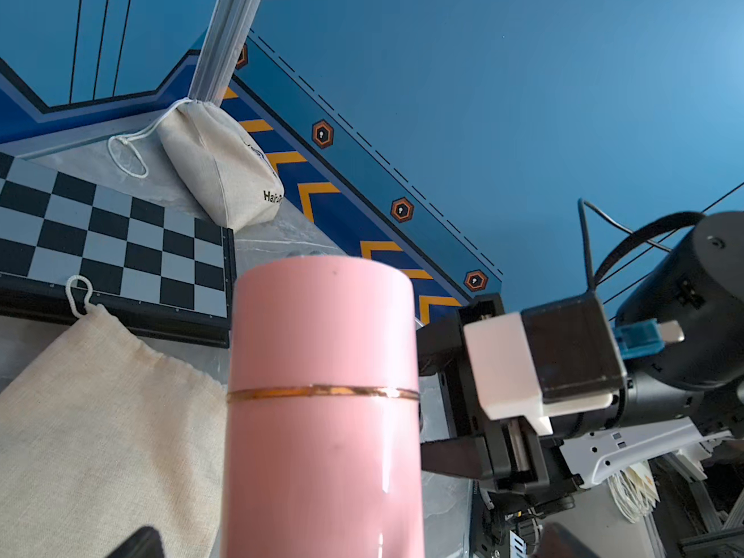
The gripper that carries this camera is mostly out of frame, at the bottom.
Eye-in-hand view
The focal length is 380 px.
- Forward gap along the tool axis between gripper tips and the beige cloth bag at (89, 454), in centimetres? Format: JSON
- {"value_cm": 18.3}
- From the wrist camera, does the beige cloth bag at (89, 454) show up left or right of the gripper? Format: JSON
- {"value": "left"}
